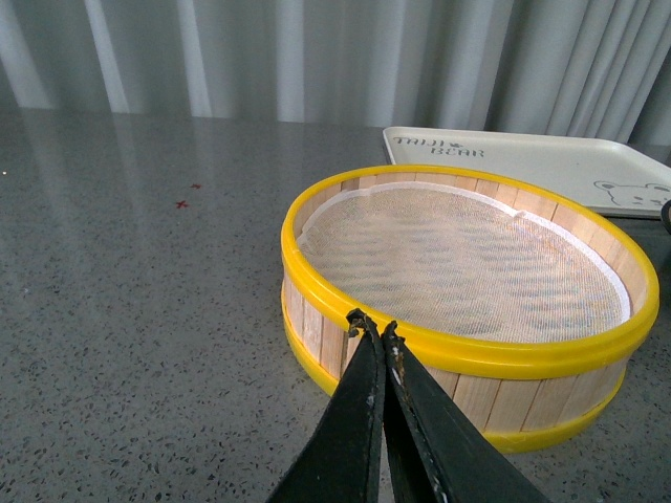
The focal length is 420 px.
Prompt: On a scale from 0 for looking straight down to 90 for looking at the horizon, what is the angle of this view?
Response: 59 degrees

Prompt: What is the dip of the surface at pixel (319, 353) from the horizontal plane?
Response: 89 degrees

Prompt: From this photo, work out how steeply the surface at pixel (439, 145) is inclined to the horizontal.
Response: 3 degrees

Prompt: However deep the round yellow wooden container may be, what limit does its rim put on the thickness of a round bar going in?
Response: 209 millimeters

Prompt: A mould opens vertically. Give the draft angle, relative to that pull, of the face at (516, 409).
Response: 1 degree

